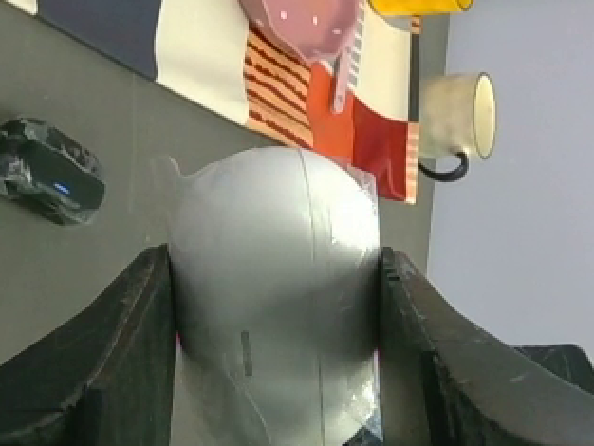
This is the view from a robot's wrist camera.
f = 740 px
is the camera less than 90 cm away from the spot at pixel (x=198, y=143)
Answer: yes
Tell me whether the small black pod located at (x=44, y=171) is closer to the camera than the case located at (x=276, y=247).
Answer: no
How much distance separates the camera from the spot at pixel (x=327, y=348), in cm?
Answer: 14
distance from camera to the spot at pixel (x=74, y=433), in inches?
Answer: 3
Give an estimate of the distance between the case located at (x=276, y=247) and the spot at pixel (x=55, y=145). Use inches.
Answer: 9
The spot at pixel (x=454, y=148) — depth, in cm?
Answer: 74
